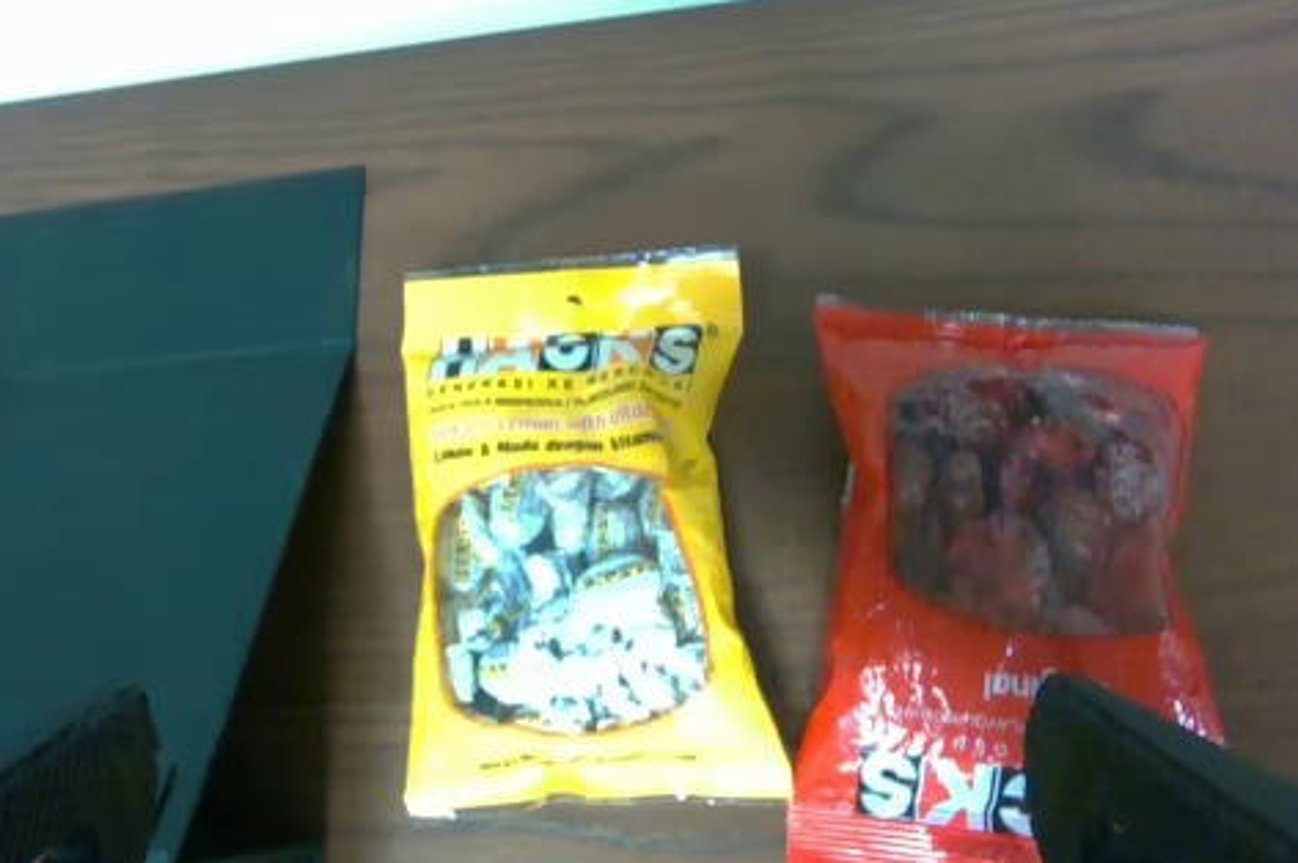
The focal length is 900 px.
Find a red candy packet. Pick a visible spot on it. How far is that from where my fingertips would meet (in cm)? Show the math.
Where the fingertips would meet: at (575, 749), depth ≈ 9.5 cm
Red candy packet: at (1016, 421), depth ≈ 25.2 cm
Forward = object depth − fingertip depth = 25.2 − 9.5 = 15.7 cm
Right of the fingertips ≈ 12.4 cm
Down from the fingertips ≈ -3.5 cm
Straight-line distance = √(forward² + right² + down²) = √(15.7² + 12.4² + (-3.5)²) = 20.3 cm
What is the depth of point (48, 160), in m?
0.38
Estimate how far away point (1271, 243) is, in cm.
28.6
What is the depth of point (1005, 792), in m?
0.23
